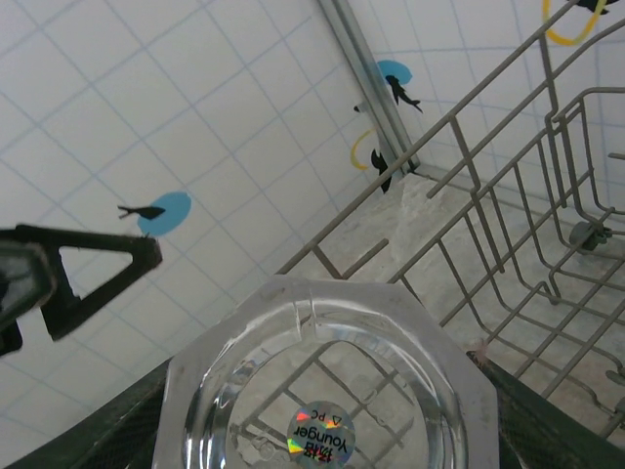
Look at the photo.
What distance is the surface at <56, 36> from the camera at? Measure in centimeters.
43.2
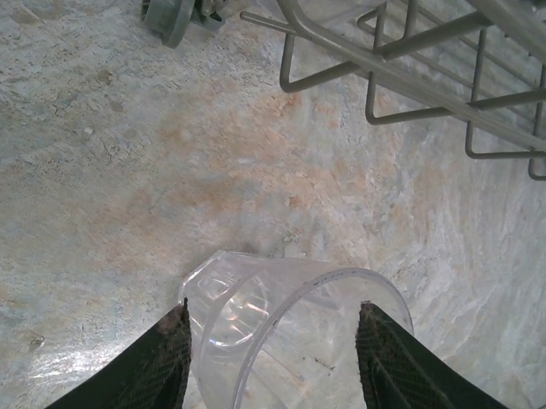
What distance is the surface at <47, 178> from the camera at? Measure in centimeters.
14.2
